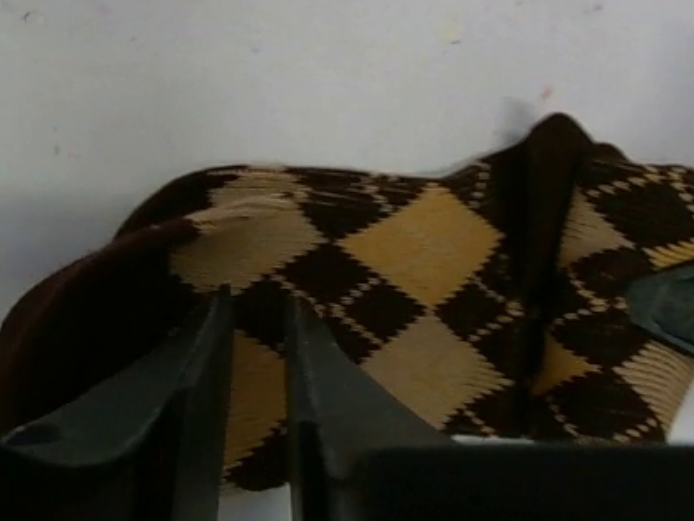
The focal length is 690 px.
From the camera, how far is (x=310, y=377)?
9.7 cm

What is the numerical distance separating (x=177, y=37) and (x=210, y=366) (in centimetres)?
8.3

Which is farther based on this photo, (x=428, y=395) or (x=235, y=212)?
(x=428, y=395)

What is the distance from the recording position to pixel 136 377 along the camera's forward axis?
0.308 ft

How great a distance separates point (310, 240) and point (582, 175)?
0.279 feet

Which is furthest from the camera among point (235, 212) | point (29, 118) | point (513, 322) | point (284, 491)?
point (513, 322)

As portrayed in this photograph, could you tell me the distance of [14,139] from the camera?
0.437 feet

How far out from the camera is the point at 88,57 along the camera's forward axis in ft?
0.461

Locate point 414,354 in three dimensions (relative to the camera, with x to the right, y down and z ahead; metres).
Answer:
(0.018, 0.026, 0.194)

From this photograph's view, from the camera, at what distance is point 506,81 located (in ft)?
0.717

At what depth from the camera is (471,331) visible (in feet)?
0.665

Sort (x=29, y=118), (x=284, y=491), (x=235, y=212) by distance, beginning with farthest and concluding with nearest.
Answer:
(x=284, y=491) > (x=235, y=212) > (x=29, y=118)

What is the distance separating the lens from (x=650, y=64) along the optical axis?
26.5 cm

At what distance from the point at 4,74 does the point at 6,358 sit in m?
0.057

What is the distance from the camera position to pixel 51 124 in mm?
137

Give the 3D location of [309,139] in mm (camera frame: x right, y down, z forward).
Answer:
(-10, -31, 177)

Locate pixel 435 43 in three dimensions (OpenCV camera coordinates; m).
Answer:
(0.026, -0.063, 0.200)

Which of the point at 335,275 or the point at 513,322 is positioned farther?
the point at 513,322

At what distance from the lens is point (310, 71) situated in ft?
0.573

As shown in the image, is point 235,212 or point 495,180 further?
point 495,180

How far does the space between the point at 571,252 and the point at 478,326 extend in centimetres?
3.4

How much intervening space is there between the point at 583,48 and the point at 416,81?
79 millimetres

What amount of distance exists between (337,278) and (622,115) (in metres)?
0.140
